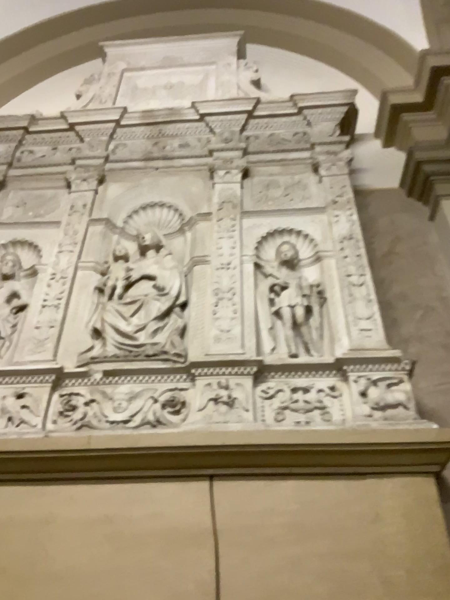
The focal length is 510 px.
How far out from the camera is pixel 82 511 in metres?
1.64

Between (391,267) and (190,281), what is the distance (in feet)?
3.26

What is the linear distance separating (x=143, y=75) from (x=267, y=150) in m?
1.16

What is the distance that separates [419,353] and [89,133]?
224 centimetres

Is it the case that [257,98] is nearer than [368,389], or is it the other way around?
[368,389]

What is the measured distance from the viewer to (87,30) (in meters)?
3.96

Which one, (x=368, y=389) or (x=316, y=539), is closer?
(x=316, y=539)

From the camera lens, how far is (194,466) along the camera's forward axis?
168 centimetres

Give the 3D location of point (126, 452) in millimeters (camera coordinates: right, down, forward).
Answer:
(-330, 510, 1680)

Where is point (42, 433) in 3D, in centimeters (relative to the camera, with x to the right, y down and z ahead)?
(-65, 48, 180)

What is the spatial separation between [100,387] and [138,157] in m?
1.50

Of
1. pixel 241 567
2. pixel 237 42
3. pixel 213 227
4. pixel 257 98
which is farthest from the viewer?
pixel 237 42

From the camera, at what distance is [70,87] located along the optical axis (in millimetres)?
3504

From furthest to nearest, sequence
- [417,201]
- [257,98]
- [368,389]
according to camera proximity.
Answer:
[257,98] → [417,201] → [368,389]

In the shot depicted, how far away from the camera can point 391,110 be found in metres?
2.98

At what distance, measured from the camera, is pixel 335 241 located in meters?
2.37

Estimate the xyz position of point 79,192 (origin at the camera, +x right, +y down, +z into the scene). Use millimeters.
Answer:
(-808, -588, 2799)

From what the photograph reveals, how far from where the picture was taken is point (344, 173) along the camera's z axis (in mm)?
2662

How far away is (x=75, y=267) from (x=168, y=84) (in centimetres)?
156

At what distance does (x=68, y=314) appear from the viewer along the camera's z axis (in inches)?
87.8

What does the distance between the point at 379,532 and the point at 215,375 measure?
2.52ft

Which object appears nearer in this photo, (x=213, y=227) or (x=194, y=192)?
(x=213, y=227)

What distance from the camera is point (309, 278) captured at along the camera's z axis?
229 centimetres
